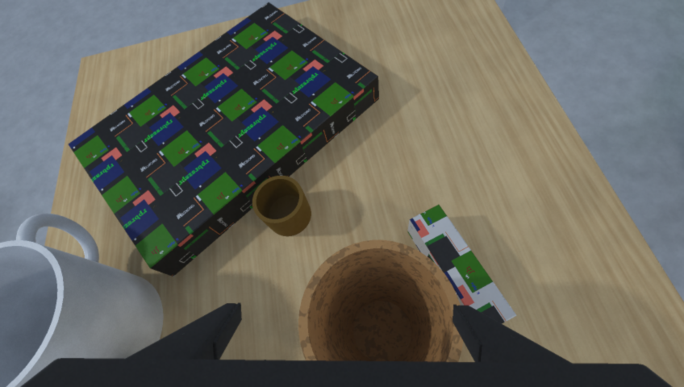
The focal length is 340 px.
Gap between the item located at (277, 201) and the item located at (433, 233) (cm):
8.5 cm
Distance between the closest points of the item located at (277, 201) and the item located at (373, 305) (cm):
7.4 cm
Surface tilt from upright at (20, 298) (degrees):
1 deg
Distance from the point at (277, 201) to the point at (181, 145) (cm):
10.4 cm
